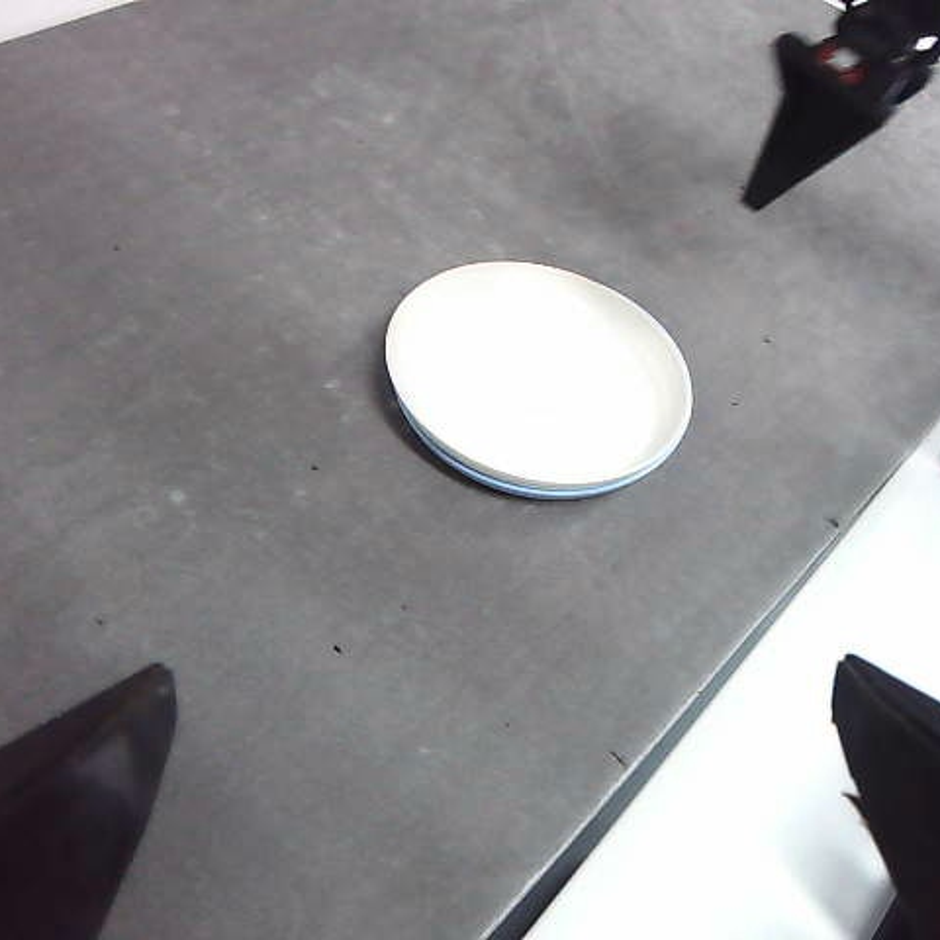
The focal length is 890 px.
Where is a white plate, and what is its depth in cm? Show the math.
Pixel: (525, 367)
Opposite edges: (392, 376), (688, 376)
Span in pixels = 688 - 392 = 296 px
Real span ~ 19.8 cm
Depth = focal length * real span / span in pixels = 890 * 19.8 / 296 = 59.5 cm
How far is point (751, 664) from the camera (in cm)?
50.5
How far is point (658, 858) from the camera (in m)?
0.437
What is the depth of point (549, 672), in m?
0.486
